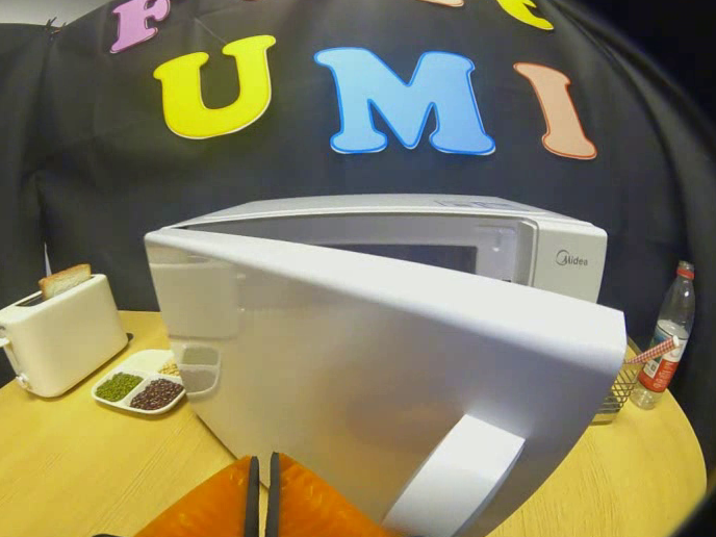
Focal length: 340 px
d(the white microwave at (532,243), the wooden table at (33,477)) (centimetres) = 54.6
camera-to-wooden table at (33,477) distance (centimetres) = 16.9
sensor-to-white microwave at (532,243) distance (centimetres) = 22.5
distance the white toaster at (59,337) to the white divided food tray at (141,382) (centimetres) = 15.0
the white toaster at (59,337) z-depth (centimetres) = 33.8
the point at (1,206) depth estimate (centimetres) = 50.1
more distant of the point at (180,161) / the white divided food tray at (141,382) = point at (180,161)
